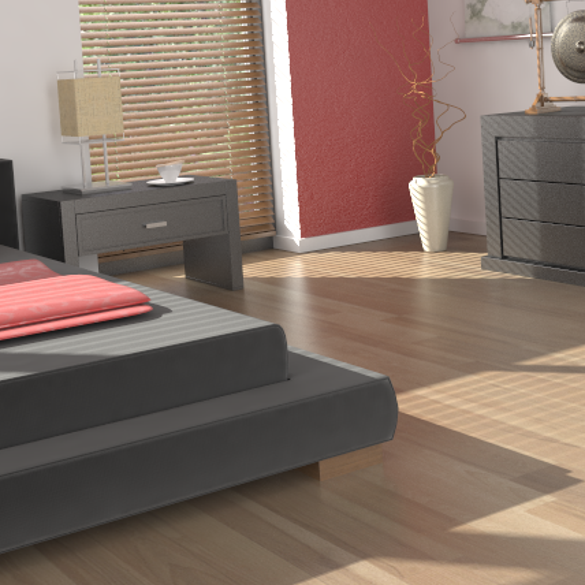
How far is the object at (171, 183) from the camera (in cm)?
461.9
